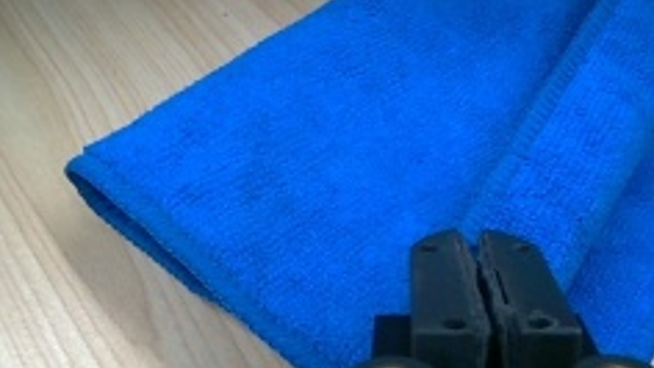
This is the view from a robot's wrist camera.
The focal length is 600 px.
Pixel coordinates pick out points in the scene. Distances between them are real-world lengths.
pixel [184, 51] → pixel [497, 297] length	6.2in
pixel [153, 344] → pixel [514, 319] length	4.0in
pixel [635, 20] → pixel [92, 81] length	6.8in
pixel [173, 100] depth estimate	7.2in
